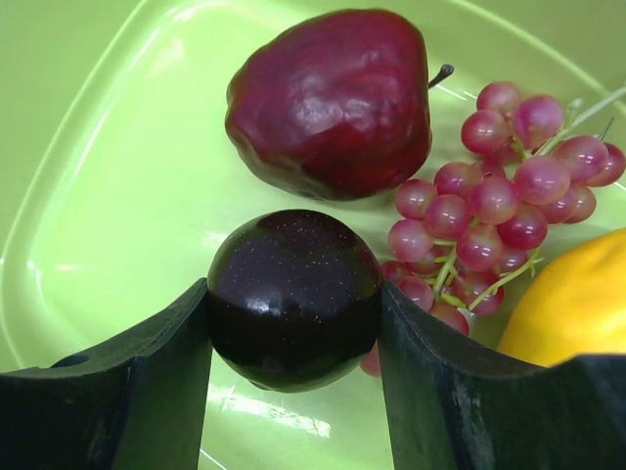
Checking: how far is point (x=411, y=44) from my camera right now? The camera is 13.7cm from point (x=411, y=44).
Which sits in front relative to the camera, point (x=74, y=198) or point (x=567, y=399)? The closer one is point (x=567, y=399).
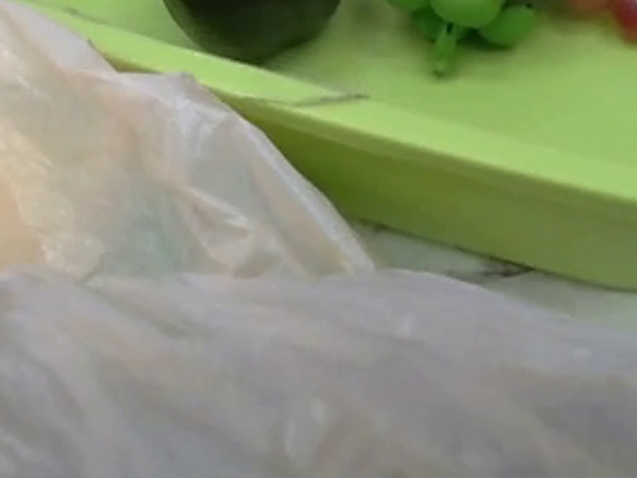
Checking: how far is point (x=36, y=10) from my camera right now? The camera is 21.2cm from point (x=36, y=10).
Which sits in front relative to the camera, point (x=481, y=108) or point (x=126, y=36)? The closer one is point (x=126, y=36).
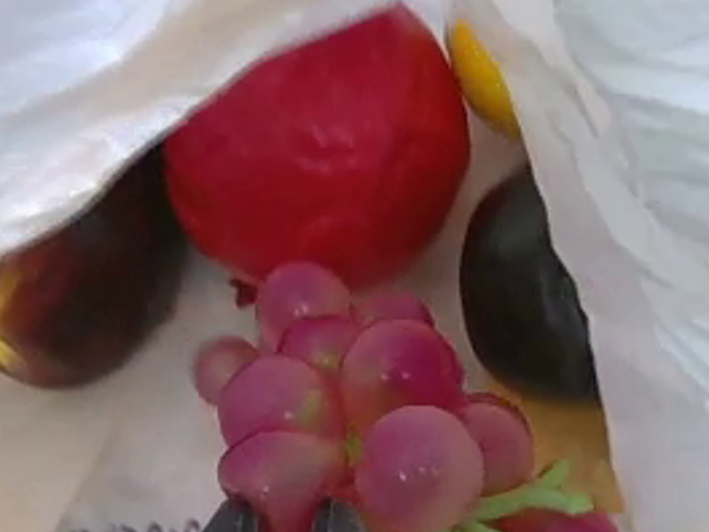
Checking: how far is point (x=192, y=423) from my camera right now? The camera is 28.1cm from point (x=192, y=423).
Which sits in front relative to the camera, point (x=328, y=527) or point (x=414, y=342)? The closer one is point (x=328, y=527).
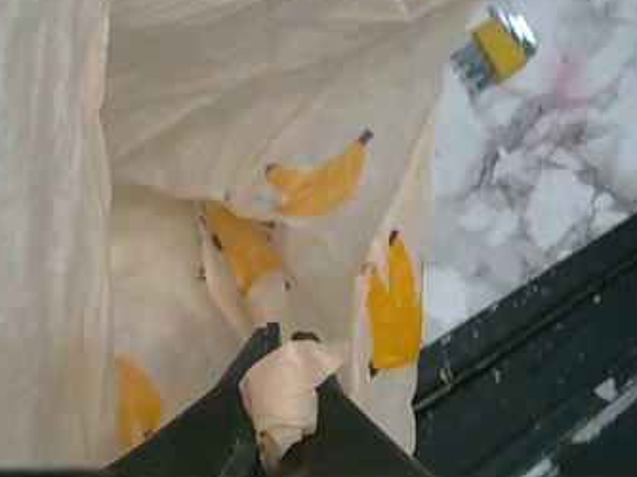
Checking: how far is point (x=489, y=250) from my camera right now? The camera is 42.0cm from point (x=489, y=250).
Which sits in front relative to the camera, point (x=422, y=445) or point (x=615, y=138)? The closer one is point (x=422, y=445).
